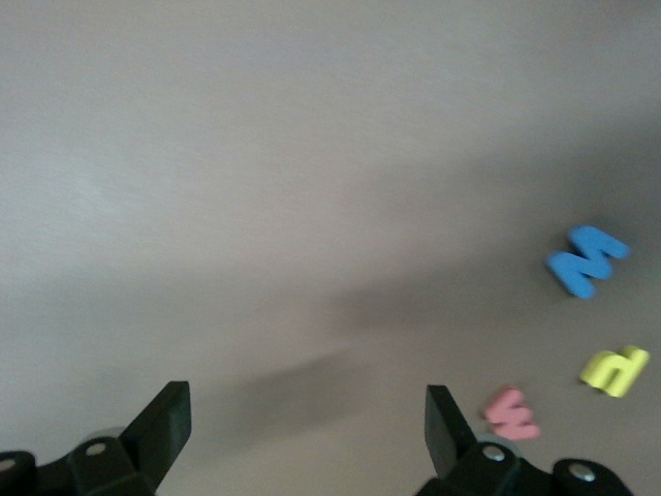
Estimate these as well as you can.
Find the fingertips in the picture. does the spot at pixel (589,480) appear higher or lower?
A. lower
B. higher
A
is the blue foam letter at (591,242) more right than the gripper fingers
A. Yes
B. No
A
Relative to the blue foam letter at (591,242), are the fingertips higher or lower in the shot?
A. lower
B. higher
A
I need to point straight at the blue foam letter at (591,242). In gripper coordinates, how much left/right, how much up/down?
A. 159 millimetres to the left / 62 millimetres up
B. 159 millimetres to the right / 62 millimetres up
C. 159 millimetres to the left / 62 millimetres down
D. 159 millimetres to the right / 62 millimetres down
B
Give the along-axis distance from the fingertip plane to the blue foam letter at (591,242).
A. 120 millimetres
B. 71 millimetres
B
